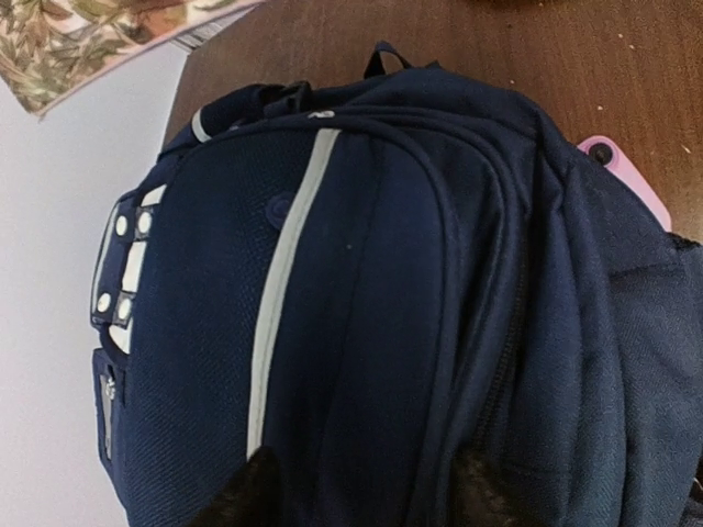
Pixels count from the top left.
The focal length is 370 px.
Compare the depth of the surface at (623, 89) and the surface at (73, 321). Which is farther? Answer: surface at (73, 321)
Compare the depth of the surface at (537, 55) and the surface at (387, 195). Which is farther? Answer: surface at (537, 55)
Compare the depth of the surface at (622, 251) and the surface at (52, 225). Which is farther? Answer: surface at (52, 225)
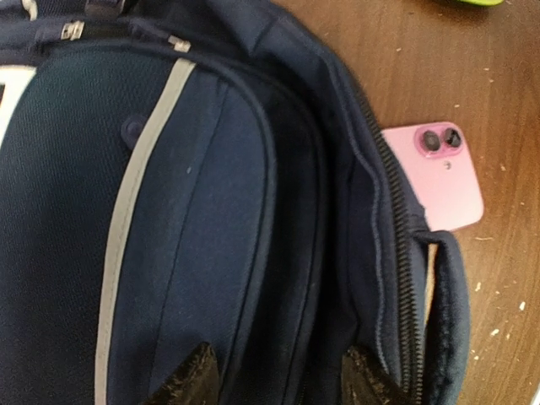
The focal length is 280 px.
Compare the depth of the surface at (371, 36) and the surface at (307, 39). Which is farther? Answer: surface at (371, 36)
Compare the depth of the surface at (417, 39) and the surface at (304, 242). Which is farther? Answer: surface at (417, 39)
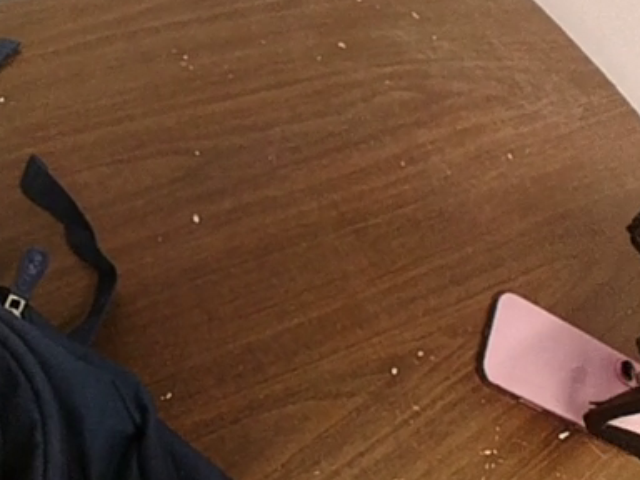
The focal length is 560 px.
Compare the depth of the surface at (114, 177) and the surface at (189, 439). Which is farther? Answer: surface at (114, 177)
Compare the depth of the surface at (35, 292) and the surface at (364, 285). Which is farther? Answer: surface at (364, 285)
